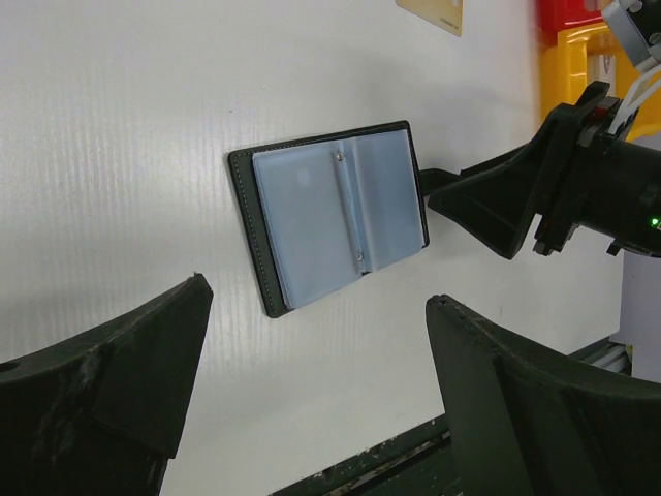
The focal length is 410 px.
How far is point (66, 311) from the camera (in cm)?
18.6
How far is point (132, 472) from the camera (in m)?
0.094
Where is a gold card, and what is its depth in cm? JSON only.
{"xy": [450, 16], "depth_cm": 34.7}
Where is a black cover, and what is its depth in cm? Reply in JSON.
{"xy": [240, 160], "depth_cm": 23.1}
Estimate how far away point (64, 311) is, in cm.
18.5
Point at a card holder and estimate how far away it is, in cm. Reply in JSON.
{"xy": [332, 207], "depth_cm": 26.8}
